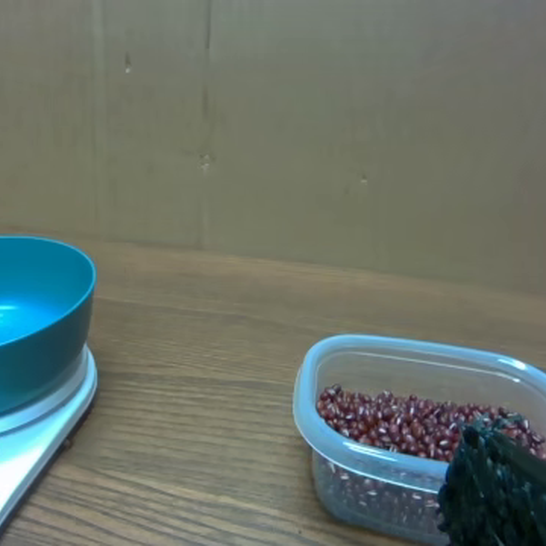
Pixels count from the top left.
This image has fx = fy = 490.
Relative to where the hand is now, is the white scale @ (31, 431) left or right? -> The answer is left.
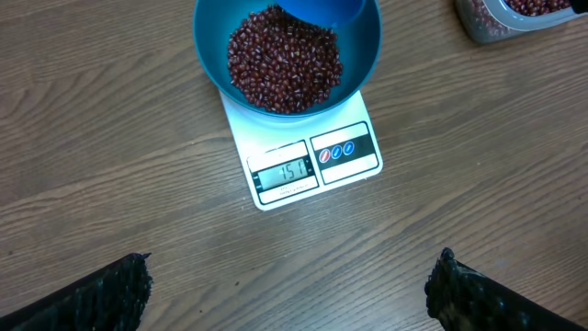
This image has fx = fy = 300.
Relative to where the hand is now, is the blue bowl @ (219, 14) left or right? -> The answer is left.
